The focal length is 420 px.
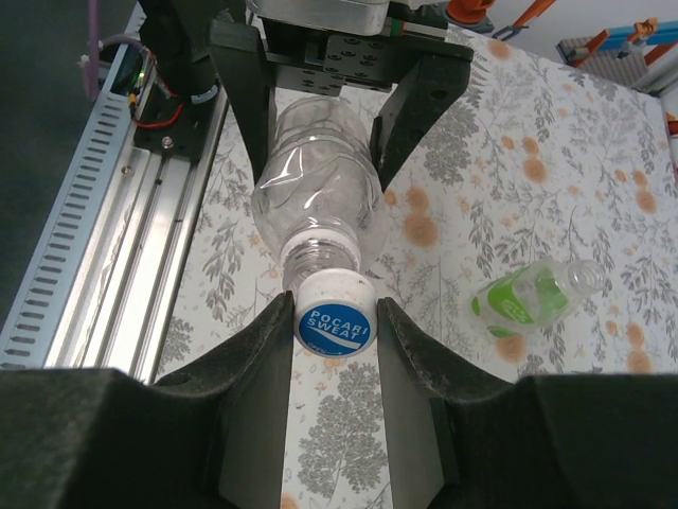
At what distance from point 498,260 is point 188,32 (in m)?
0.43

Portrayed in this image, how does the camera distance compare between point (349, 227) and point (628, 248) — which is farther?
point (628, 248)

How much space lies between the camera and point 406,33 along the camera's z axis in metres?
0.17

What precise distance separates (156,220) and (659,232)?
27.75 inches

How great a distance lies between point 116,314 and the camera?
390mm

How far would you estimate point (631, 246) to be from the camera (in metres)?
0.60

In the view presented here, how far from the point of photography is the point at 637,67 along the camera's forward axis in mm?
764

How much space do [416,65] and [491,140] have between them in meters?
0.46

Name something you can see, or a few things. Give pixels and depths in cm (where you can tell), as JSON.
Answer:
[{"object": "cap", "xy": [334, 327], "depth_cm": 13.9}, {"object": "clear bottle", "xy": [313, 191]}]

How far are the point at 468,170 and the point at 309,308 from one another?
1.589ft

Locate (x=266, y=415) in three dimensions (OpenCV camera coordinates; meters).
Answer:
(-0.016, 0.036, 0.091)

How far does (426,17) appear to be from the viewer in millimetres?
174

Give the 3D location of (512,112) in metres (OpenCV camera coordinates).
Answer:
(0.258, -0.211, 0.624)

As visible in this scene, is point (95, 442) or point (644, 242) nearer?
point (95, 442)

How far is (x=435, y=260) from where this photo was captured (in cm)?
50.4

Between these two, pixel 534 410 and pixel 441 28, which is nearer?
pixel 534 410

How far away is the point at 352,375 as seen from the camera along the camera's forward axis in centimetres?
43.1

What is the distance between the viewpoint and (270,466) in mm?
97
